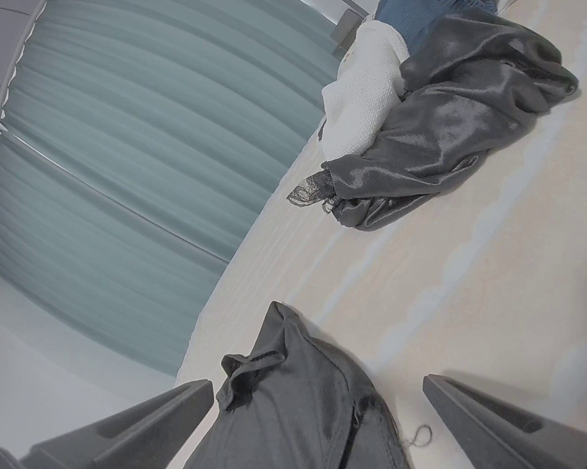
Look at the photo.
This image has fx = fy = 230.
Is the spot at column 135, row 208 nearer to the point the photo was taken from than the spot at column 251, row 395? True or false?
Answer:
False.
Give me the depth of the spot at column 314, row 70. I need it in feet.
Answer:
Approximately 4.3 ft.
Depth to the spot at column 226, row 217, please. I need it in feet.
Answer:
Approximately 5.1 ft.
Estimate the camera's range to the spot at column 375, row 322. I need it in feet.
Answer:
Approximately 0.4 ft.
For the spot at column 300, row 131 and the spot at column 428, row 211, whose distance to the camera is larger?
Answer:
The spot at column 300, row 131.
